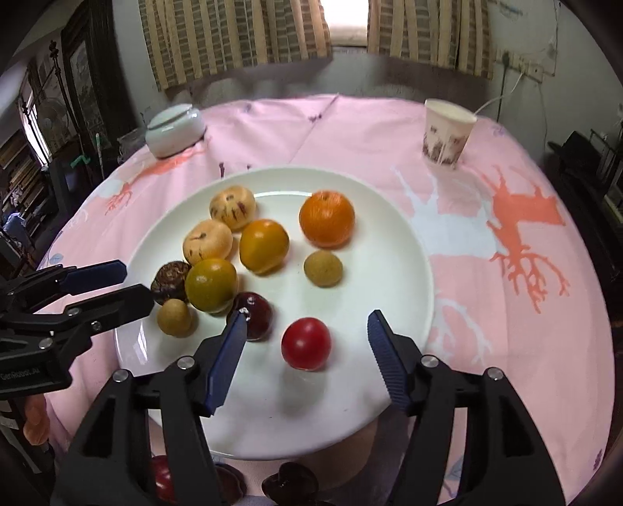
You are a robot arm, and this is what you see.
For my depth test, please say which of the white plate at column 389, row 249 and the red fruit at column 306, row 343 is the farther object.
white plate
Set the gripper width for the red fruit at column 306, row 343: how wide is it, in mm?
29
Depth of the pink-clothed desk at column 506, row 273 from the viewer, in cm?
16.1
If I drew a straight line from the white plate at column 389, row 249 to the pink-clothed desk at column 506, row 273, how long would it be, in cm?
11.9
